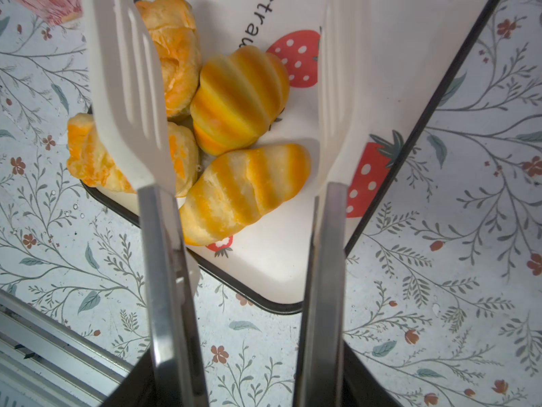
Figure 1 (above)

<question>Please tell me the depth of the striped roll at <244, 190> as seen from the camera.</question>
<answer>17.5 cm.</answer>
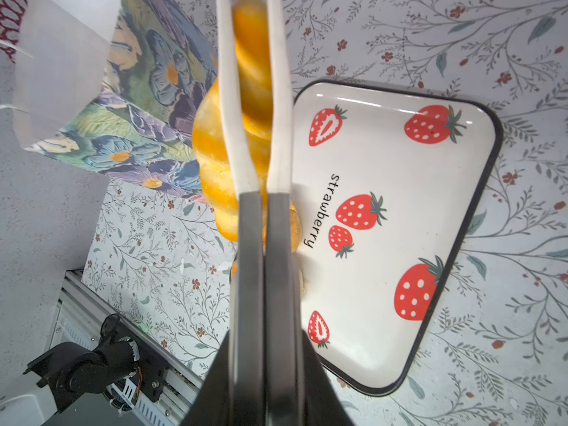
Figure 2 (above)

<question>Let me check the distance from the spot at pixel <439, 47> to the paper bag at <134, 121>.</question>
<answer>38.4 cm.</answer>
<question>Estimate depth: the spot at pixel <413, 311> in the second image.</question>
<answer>30.2 cm.</answer>
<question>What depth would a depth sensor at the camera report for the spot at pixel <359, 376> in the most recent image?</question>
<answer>31.3 cm.</answer>
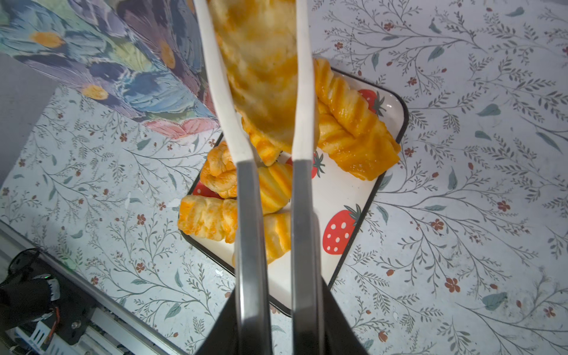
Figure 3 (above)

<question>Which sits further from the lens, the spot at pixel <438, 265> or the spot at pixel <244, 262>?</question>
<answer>The spot at pixel <438, 265>.</answer>
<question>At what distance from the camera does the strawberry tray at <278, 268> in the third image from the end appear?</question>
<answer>21.5 cm.</answer>
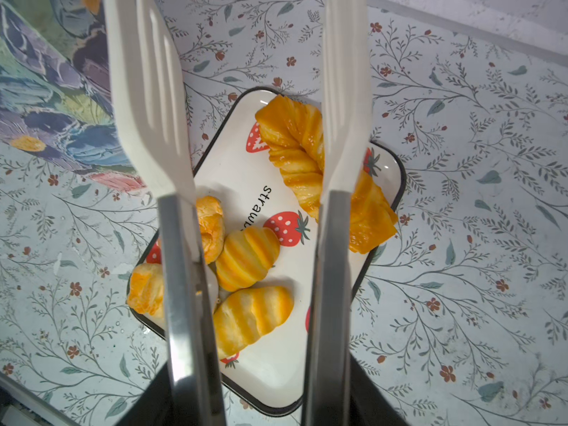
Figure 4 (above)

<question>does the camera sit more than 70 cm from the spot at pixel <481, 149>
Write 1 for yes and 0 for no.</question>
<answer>0</answer>
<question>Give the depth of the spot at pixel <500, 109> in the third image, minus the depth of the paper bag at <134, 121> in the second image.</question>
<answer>10.8 cm.</answer>
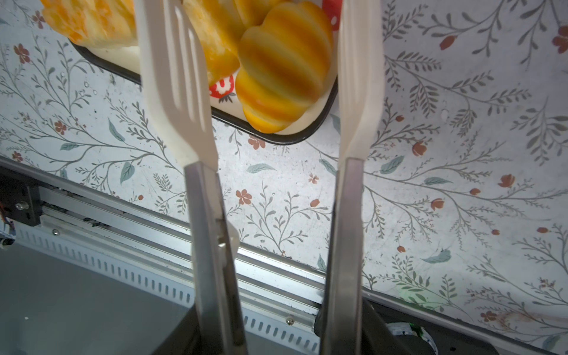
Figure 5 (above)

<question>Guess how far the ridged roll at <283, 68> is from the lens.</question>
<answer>13.2 cm.</answer>
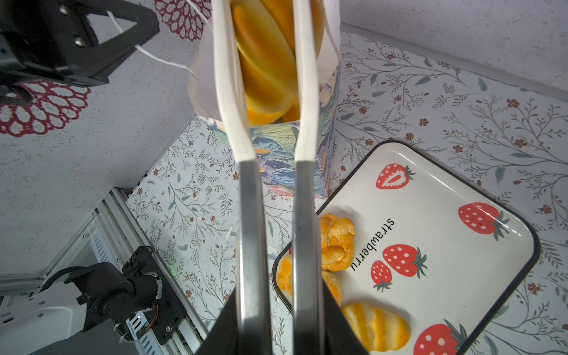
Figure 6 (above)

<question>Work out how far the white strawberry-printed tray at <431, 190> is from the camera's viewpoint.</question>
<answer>35.1 cm.</answer>
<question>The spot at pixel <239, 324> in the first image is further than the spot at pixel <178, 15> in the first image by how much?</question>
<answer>5.9 cm.</answer>
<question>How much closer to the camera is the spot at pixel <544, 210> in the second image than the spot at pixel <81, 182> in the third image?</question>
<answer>12.2 cm.</answer>
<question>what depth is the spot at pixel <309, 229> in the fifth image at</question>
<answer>22.4 cm.</answer>
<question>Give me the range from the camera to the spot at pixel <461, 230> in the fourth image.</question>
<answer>34.6 cm.</answer>
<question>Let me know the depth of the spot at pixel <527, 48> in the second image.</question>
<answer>29.6 cm.</answer>
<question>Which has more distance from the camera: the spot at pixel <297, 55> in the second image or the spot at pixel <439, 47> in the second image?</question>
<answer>The spot at pixel <297, 55> in the second image.</answer>
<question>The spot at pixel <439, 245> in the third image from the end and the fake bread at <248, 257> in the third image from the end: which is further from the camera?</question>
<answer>The spot at pixel <439, 245> in the third image from the end.</answer>
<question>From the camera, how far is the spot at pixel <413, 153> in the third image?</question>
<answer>31.0 cm.</answer>
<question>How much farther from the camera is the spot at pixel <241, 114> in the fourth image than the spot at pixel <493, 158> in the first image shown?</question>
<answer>14.9 cm.</answer>
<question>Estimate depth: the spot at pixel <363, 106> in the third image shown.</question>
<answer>28.6 cm.</answer>
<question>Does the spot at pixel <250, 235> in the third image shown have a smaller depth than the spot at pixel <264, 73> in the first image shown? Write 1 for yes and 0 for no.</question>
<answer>1</answer>
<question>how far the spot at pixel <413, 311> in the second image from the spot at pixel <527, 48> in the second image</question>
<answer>31.8 cm.</answer>
